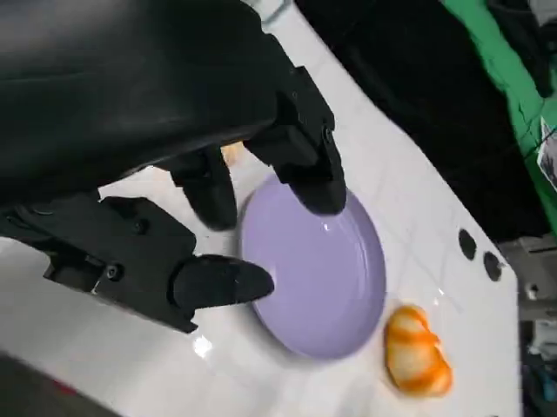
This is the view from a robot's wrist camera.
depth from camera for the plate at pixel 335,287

Maybe 37.2cm.

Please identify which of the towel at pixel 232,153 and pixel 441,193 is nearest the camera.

The nearer one is the towel at pixel 232,153.

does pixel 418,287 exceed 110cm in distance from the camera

No

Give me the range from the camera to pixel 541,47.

I'd estimate 101.7cm.

